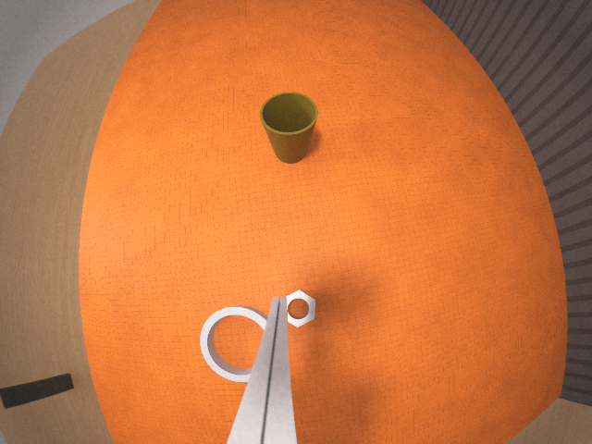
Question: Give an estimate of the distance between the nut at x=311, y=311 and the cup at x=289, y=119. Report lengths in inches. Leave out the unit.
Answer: 9.7

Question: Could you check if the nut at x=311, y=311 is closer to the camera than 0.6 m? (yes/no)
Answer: Yes.

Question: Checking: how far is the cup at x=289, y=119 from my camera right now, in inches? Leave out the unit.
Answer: 12.1

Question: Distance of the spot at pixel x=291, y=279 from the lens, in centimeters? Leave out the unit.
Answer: 29.2

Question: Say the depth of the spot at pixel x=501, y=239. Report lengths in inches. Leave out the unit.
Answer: 11.8

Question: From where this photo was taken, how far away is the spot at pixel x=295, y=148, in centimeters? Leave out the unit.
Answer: 28.5

